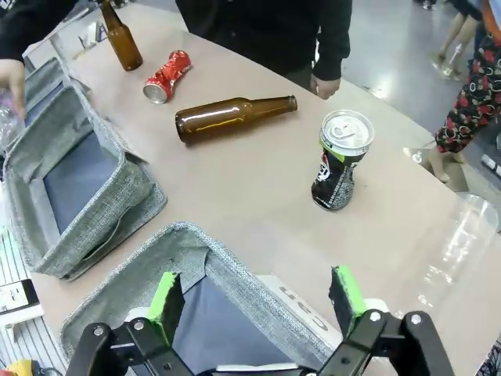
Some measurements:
How wide is the brown bottle located at (197, 123) where the fingers would close on it?
[1] 46 mm
[2] 98 mm
Answer:
[1]
Out of the red can located at (159, 86) and the brown bottle located at (197, 123), which is closer in?
[1] the brown bottle
[2] the red can
Answer:
[1]
The brown bottle located at (197, 123) — real length?
[1] 268 mm
[2] 191 mm
[3] 378 mm
[4] 135 mm
Answer:
[2]
Measure how far the brown bottle located at (197, 123) and the red can located at (159, 86) are from each other.
[1] 144 mm
[2] 69 mm
[3] 33 mm
[4] 16 mm
Answer:
[1]
